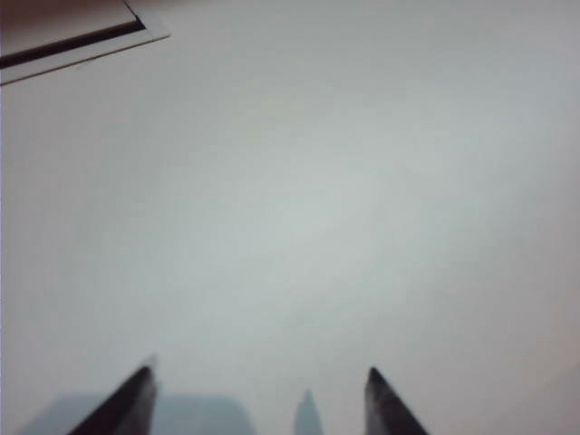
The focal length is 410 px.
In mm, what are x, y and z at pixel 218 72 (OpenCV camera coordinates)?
(-50, -94, 264)

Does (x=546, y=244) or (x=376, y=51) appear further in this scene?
(x=376, y=51)

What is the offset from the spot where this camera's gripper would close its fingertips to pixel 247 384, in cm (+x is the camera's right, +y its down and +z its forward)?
(-1.0, 2.5, 6.1)

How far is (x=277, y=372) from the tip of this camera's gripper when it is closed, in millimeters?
68

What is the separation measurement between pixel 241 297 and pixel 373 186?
0.091 metres

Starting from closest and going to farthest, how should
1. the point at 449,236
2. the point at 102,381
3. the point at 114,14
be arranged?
the point at 102,381 → the point at 449,236 → the point at 114,14

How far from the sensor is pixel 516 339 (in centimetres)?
17.2

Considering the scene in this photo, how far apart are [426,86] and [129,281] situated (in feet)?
0.694

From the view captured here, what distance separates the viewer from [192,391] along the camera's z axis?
0.154 meters

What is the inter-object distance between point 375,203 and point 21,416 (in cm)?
17.1

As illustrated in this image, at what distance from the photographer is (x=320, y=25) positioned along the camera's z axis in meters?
0.301

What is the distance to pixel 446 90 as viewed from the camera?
0.265 metres

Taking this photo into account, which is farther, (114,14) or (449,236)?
(114,14)

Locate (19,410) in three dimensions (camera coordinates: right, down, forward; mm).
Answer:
(-100, 69, 147)

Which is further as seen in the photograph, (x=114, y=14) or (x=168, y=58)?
(x=114, y=14)

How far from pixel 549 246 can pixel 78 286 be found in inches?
8.54

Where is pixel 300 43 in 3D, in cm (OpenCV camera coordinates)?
(0.2, -12.1, 28.6)

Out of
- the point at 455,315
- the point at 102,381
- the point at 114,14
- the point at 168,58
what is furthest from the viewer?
the point at 114,14

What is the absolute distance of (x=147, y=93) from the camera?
0.248 meters

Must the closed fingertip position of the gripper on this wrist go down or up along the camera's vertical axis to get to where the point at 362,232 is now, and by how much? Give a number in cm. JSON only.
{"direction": "up", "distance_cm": 3.1}

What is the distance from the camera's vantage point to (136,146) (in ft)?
0.732

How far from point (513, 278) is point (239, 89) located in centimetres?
18.5

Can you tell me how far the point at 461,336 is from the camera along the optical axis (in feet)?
0.563

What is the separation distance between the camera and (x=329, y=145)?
0.232m

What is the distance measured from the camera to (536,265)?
194 mm

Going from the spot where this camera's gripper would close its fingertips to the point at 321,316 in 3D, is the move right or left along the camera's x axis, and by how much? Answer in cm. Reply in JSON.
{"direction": "right", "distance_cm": 1.9}
